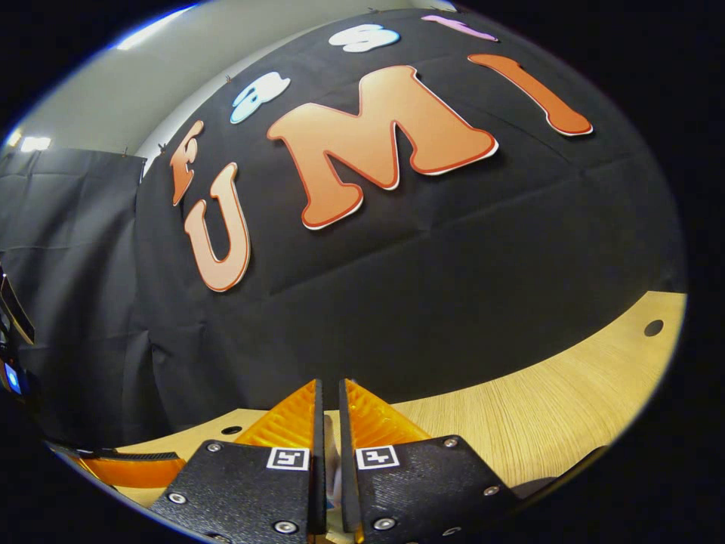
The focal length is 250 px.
Depth reading at point (x=389, y=266) (cm)? Tell me briefly.
Looks like 44.6 cm.
From this vantage point, how far off is point (x=507, y=257) (cm)? Tell me briefly.
Approximately 37.9 cm.
Range to point (x=350, y=307) (cm)? Answer in a sentence.
That's 47.5 cm.
Depth estimate for point (x=158, y=388), please. (Unit: cm) Answer in a sentence.
The depth is 47.9 cm.
Please determine how far apart point (x=475, y=176) and point (x=389, y=266) are. (Unit: cm) Tell me briefly.
Just about 24.7 cm.
Length of the straight line joining point (x=413, y=285) and point (x=507, y=257) (cm)? Answer in a sentence.
They're about 18.3 cm apart.
